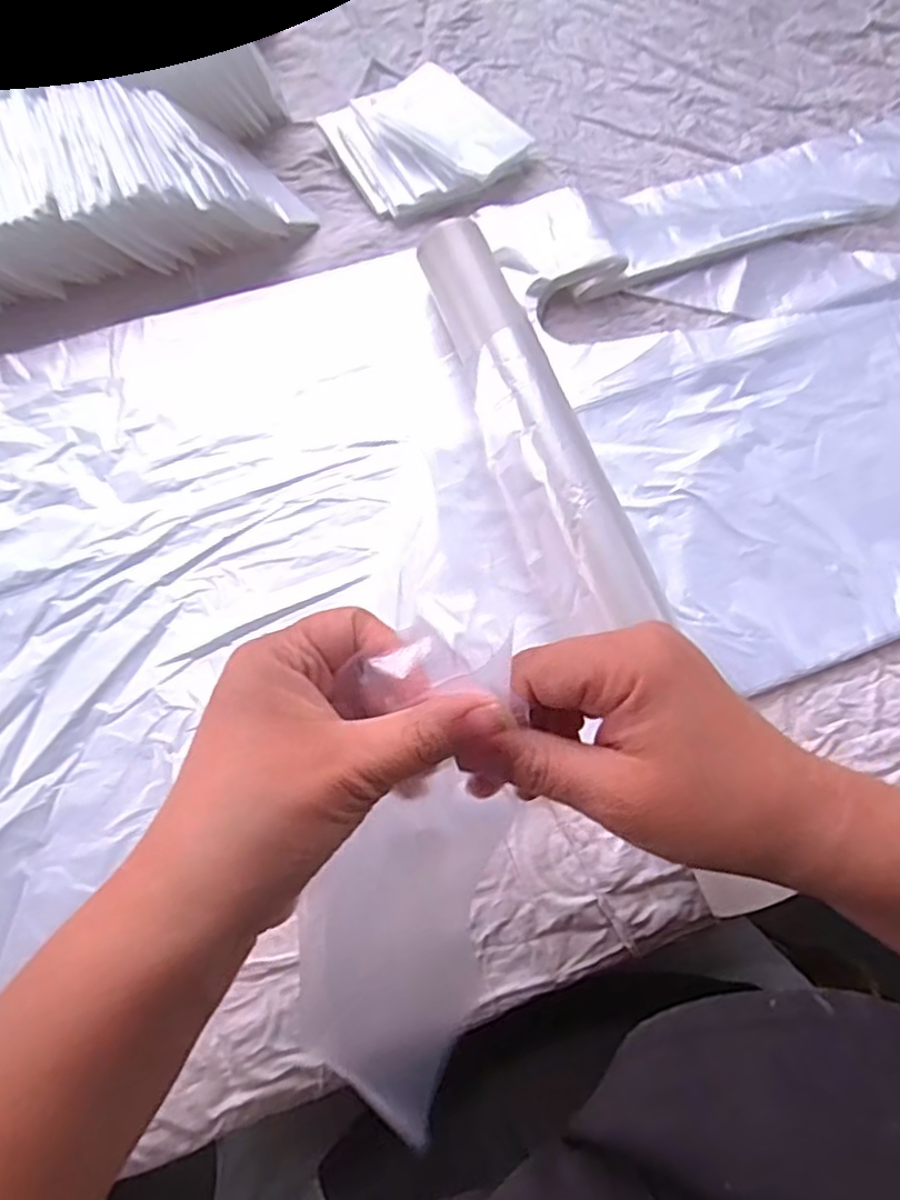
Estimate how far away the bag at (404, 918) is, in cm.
24.5
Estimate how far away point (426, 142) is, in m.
0.44
